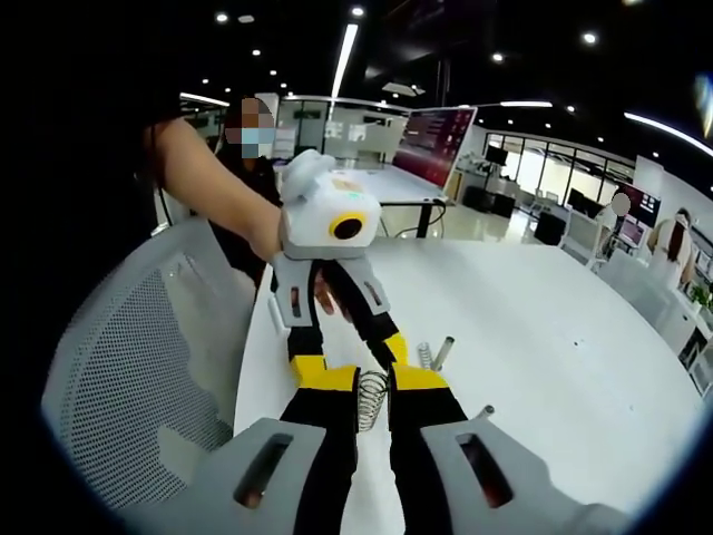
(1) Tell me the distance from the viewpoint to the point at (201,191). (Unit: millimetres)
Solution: 198 mm
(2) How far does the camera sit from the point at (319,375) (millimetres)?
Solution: 97 mm
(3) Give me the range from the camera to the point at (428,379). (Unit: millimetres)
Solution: 89 mm
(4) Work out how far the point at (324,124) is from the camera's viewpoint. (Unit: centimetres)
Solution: 508.3 cm
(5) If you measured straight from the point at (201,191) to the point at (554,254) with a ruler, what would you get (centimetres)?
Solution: 115.7 cm
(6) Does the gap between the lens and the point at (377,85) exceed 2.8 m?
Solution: yep
